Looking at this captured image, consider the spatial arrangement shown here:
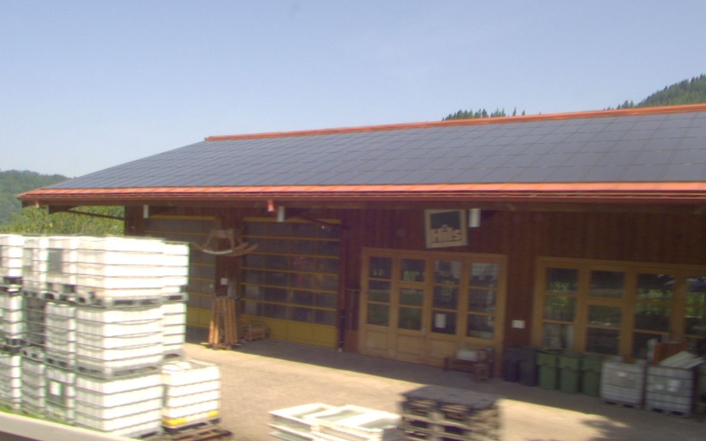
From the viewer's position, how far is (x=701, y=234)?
52.1ft

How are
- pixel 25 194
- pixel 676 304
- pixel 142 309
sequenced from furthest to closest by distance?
pixel 25 194 > pixel 676 304 > pixel 142 309

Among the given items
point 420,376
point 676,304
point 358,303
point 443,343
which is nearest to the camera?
point 676,304

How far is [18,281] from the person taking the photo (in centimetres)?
1206

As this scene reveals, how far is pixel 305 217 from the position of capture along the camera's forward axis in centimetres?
1934

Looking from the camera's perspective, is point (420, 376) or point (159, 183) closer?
point (420, 376)

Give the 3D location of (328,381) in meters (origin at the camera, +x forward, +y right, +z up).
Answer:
(16.93, -0.69, -4.33)

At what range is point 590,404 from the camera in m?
15.6

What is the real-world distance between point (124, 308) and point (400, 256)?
11468 millimetres

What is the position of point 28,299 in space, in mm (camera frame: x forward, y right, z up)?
(12111, -6445, -1514)

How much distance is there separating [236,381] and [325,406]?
3.32 metres

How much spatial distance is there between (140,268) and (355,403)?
21.9 ft

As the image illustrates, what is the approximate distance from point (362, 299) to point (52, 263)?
38.4 ft

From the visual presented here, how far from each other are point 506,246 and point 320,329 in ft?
25.0

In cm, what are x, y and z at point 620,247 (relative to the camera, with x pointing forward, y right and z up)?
(1693, 731, -73)

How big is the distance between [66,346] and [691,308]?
14796 mm

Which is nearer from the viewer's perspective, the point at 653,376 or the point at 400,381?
the point at 653,376

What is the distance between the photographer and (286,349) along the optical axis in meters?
21.5

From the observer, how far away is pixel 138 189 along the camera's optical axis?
22.3 metres

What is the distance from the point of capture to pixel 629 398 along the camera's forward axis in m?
15.3

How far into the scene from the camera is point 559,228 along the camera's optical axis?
17.8 meters

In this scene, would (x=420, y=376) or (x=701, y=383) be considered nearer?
(x=701, y=383)

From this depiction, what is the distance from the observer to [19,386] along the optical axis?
12.0 meters
